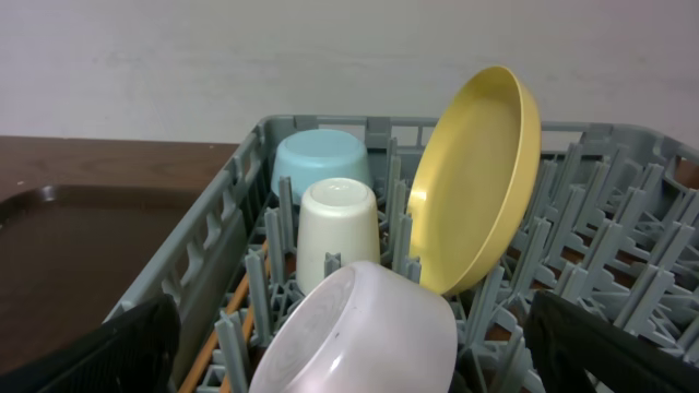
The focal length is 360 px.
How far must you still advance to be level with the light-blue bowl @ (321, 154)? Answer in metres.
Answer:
0.278
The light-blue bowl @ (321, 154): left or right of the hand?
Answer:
left
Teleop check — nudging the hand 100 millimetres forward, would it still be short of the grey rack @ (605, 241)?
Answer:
yes
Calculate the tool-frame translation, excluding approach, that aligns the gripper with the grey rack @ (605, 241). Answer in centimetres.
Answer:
right by 20.8, down by 8.1
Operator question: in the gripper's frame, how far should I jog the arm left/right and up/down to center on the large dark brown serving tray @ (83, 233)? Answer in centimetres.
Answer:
left by 30.3, down by 13.6
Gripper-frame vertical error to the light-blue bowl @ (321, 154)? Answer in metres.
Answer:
down by 0.043
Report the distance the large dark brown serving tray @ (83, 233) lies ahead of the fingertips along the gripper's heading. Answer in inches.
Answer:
10.8
